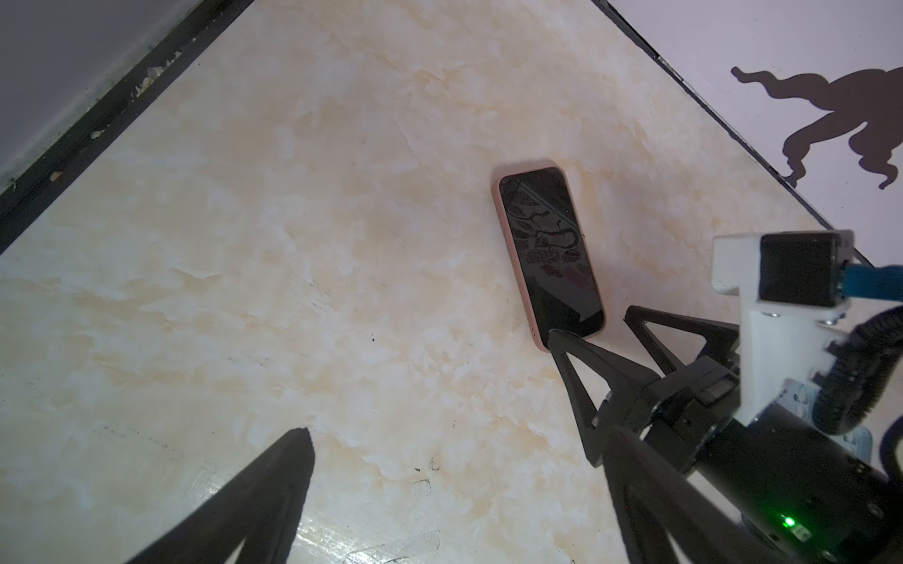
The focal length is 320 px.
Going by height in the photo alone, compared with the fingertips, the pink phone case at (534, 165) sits higher.
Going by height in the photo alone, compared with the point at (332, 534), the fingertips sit higher.
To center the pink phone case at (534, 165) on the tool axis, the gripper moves 75 mm to the right and 36 mm up.
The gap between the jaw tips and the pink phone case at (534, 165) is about 260 mm.
